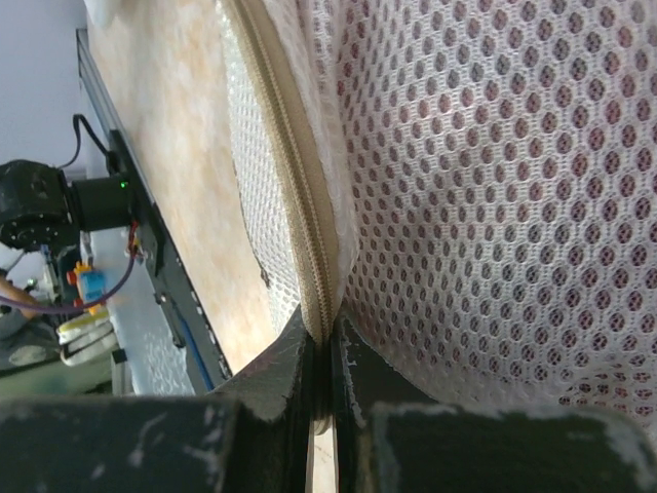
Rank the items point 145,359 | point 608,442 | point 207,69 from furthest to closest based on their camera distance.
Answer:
point 145,359
point 207,69
point 608,442

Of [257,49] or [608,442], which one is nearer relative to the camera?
[608,442]

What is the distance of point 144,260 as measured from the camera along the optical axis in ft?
1.890

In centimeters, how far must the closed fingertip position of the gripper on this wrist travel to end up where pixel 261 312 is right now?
17.7

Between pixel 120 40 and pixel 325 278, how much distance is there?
49.1 cm

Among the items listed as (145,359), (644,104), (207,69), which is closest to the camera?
(644,104)

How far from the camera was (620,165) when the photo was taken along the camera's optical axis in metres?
0.092

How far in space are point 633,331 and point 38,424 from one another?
11.0cm

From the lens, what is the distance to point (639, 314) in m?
0.096

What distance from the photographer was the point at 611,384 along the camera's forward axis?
103 mm

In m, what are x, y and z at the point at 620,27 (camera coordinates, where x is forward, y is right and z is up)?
(0.089, 0.060, 0.045)

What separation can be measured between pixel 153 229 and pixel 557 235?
47.4cm

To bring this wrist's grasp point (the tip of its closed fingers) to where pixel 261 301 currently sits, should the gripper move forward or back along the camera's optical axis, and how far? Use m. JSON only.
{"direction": "forward", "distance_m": 0.164}

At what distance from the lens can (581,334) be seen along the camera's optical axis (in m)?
0.102

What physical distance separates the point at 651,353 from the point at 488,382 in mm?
38

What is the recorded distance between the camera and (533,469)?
0.098 ft

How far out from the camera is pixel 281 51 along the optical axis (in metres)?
0.101

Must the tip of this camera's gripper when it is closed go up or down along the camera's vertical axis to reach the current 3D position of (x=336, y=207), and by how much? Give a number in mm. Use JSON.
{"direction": "up", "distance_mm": 31}

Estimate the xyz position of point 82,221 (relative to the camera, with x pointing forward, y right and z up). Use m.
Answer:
(0.502, -0.276, 0.028)

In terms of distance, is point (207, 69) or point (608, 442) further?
point (207, 69)

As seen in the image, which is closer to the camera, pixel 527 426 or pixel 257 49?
pixel 527 426

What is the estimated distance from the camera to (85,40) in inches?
25.73

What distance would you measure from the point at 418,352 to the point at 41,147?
0.853 m

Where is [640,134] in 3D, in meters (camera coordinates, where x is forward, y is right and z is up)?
(0.090, 0.065, 0.023)

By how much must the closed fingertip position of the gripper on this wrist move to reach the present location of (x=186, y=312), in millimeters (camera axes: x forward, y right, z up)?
(327, -151, -49)

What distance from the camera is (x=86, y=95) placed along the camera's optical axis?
704 millimetres

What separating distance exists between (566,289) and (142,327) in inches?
27.39
